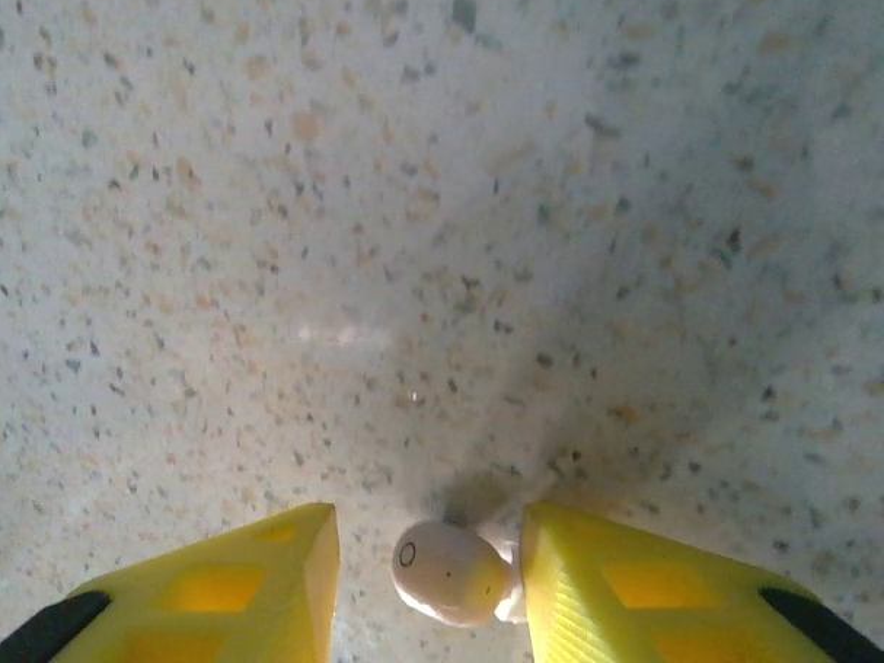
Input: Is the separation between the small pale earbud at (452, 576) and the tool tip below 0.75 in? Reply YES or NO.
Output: YES
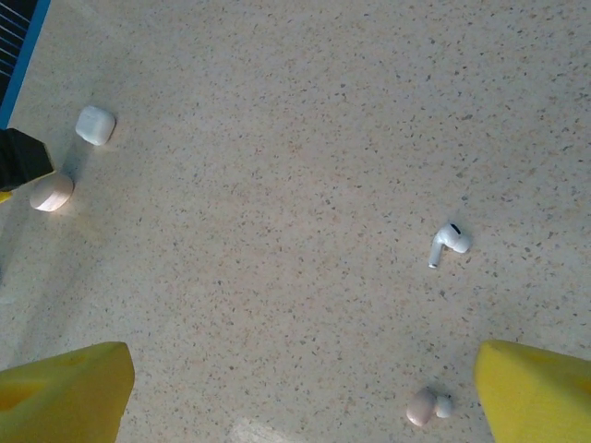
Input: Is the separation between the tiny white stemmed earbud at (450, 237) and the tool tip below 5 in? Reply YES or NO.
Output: NO
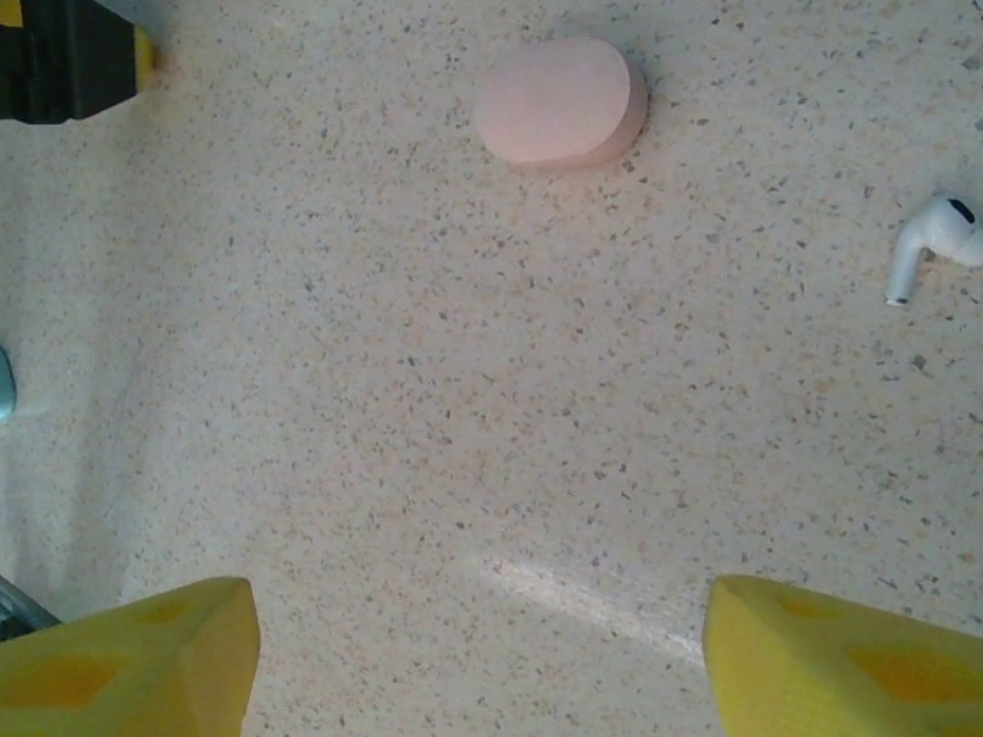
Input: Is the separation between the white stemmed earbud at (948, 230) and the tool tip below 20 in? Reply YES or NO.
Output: YES
